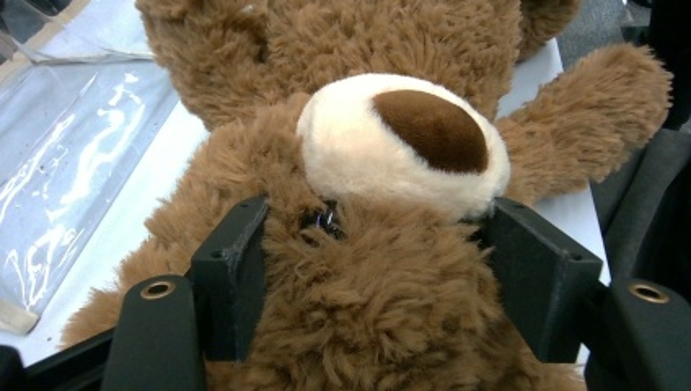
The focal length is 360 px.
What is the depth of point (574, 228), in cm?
17.8
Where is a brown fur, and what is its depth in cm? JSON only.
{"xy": [385, 321], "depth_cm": 8.0}
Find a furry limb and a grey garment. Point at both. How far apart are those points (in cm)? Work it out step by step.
Furry limb: at (594, 116), depth ≈ 15.4 cm
Grey garment: at (629, 194), depth ≈ 29.1 cm
Offset in the image plane ≈ 13.1 cm
Depth offset = 29.1 - 15.4 = 13.7 cm
Distance = sqrt(offset in the image plane^2 + depth offset^2) = sqrt(13.1^2 + 13.7^2) = 19.0 cm
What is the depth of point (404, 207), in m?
0.089
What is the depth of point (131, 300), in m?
0.060
